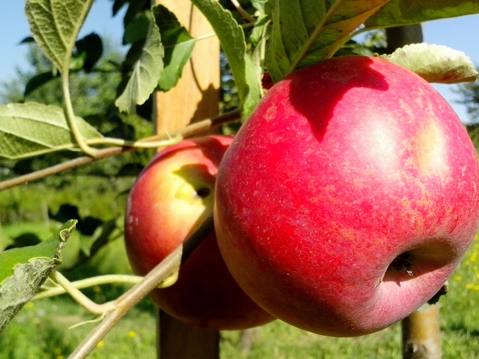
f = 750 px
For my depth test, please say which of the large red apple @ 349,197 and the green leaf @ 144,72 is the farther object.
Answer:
green leaf
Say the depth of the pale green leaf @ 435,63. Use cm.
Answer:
23.0
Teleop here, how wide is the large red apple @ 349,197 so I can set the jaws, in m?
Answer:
0.075
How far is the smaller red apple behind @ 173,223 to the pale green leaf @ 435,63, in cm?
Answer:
10.0
